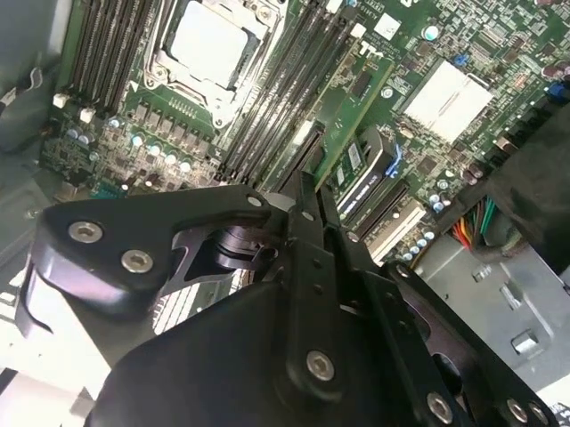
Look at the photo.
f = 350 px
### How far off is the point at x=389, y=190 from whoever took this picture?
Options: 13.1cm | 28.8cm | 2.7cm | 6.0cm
28.8cm

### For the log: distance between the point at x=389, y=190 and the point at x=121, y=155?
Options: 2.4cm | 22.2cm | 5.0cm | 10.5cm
22.2cm

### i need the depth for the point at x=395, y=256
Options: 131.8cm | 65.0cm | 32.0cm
32.0cm

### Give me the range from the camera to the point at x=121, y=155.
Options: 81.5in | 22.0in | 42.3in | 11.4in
11.4in

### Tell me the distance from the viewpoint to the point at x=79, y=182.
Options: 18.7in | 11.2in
11.2in

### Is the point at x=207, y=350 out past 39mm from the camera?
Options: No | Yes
Yes

